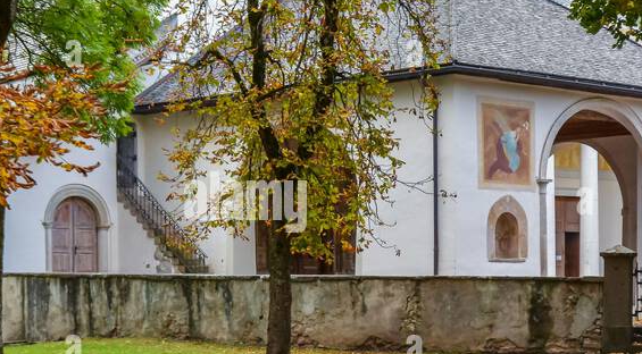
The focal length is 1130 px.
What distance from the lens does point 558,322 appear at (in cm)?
1926

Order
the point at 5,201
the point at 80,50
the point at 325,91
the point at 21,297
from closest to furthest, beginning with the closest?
the point at 5,201 → the point at 325,91 → the point at 80,50 → the point at 21,297

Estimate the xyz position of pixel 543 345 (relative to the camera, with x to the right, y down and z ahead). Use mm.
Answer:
(3763, 2866, 19330)

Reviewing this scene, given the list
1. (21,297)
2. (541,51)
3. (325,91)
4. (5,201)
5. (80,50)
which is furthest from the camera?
(541,51)

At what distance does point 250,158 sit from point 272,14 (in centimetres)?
200

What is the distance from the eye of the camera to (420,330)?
67.7 ft

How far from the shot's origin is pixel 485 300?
2001 centimetres

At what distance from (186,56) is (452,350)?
7654 mm

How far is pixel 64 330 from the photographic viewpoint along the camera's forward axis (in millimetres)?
24869

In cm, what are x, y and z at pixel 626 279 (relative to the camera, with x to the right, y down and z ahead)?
(494, 168, 1866)

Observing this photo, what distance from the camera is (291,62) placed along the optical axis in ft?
51.6

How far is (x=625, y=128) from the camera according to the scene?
3218 cm

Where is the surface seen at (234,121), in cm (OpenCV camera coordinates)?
(-114, -72, 1497)

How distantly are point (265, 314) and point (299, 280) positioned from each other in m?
1.02

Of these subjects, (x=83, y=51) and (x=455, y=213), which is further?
(x=455, y=213)

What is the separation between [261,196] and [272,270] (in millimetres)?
1252

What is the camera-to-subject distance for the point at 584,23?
17.9m

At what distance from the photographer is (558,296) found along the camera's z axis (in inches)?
761

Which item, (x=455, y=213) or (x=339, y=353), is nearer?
(x=339, y=353)

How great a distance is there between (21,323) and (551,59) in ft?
49.2

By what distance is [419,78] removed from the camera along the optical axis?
2732 centimetres

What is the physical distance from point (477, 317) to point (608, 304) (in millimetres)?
2347
